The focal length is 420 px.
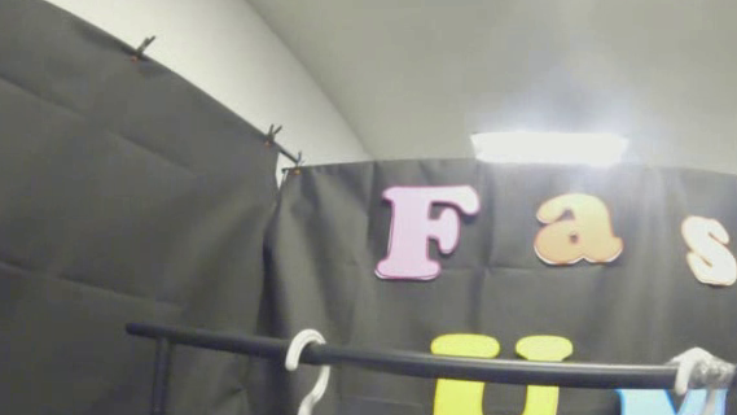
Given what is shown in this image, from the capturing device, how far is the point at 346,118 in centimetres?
324.5

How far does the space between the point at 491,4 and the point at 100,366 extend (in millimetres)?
2529

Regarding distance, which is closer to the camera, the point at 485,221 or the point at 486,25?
the point at 485,221

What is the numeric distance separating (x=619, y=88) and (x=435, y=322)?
236.0 cm

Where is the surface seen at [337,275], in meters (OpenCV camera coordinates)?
(-0.091, 0.228, 1.206)

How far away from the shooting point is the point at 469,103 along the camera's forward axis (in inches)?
112.61

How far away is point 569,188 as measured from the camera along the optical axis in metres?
1.22

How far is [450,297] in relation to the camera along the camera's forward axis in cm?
108.8

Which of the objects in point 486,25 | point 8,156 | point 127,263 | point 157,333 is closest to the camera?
point 157,333

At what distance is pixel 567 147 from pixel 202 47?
8.485ft

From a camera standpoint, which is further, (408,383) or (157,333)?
(408,383)

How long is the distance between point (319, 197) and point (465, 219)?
502 mm

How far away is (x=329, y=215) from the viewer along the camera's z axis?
1353 millimetres

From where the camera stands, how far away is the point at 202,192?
3.902 ft

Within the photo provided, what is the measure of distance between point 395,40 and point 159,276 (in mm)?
2203

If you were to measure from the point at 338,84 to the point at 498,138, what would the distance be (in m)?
1.27

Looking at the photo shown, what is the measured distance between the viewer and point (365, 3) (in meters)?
2.21

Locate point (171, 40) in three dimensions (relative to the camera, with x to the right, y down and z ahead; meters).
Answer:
(-0.778, -0.853, 1.490)

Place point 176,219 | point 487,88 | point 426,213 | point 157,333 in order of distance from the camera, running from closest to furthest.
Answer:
point 157,333 < point 176,219 < point 426,213 < point 487,88

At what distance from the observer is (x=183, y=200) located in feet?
3.63

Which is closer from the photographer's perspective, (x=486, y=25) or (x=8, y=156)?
(x=8, y=156)

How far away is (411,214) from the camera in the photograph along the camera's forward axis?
4.214 ft

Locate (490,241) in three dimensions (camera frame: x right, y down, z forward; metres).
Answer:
(0.356, 0.101, 1.168)
